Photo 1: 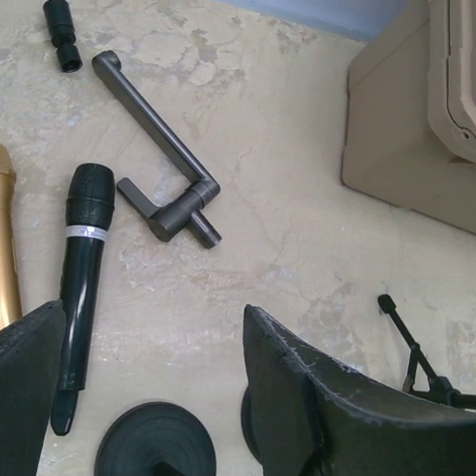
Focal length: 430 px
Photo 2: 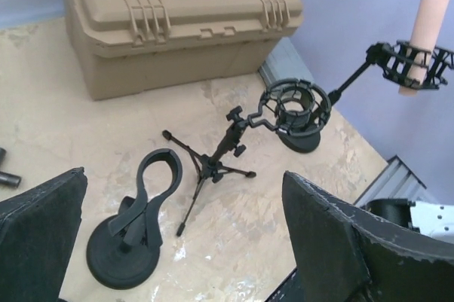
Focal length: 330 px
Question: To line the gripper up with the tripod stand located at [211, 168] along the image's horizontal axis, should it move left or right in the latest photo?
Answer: right

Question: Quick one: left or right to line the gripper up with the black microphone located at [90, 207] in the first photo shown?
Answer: left

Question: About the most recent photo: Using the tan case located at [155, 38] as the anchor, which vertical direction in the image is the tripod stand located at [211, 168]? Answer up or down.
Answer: down

